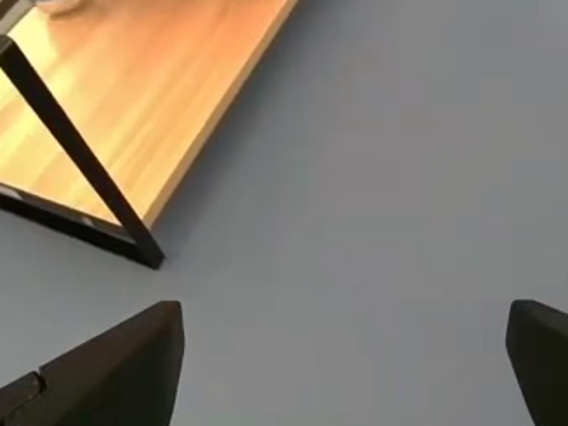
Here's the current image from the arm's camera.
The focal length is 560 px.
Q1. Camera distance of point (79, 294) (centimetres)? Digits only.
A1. 34.4

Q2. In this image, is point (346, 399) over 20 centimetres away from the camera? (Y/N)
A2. Y

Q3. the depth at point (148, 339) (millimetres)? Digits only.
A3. 87

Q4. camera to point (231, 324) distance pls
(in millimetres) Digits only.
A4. 321

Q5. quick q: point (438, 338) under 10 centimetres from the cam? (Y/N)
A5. N

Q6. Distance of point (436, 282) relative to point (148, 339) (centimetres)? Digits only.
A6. 25.8

